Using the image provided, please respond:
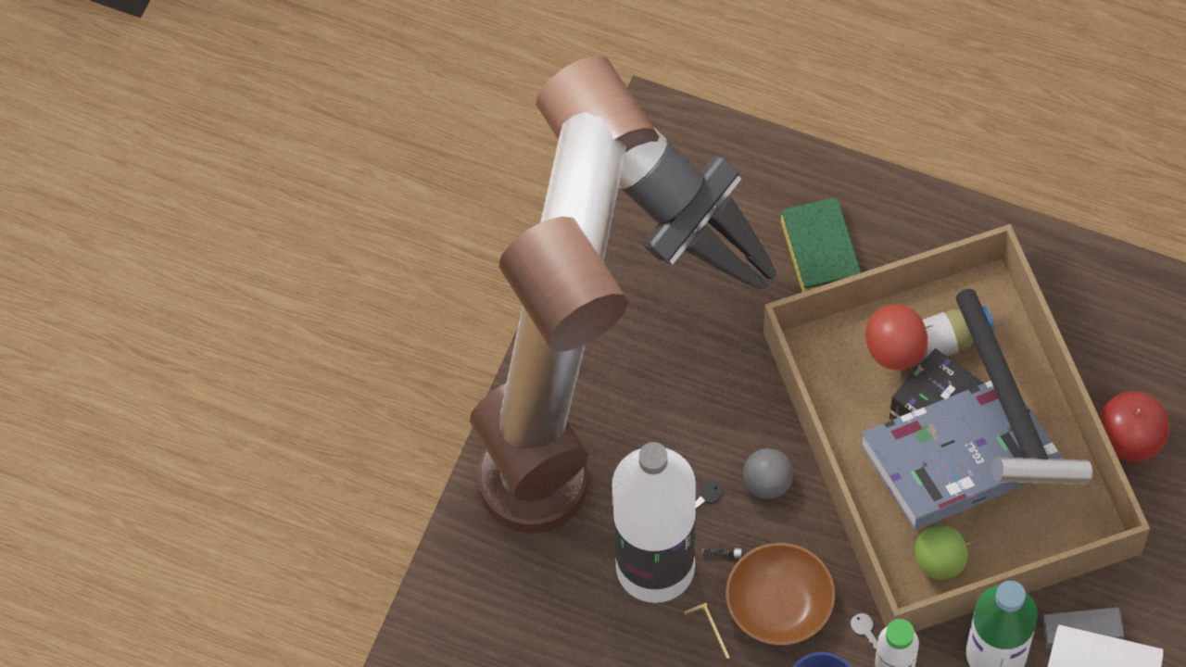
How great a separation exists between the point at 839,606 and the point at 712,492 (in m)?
0.194

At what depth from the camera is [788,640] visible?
12.064 ft

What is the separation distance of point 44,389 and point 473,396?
0.627m

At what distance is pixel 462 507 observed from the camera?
148.75 inches

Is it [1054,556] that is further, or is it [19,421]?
[19,421]

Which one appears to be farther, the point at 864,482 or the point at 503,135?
the point at 503,135

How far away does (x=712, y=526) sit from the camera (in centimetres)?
376.1

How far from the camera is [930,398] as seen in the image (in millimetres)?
3752

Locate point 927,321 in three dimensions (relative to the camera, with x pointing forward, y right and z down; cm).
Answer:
(380.8, 38.0, -1.3)

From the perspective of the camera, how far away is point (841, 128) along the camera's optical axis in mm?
5038

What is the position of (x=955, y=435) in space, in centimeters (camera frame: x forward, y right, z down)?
(371.1, 40.2, 11.4)

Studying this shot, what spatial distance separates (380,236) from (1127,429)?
157.0 cm

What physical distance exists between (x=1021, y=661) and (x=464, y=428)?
139.4cm

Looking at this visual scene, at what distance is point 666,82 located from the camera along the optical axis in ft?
16.664

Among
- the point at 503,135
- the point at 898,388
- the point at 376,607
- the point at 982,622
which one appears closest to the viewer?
the point at 982,622

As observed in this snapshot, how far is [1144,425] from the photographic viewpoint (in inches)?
146.60

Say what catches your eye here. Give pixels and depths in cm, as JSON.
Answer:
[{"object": "sponge", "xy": [819, 243], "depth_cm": 387.9}, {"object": "bowl", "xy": [780, 594], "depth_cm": 372.0}]

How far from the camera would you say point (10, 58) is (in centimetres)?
512.5
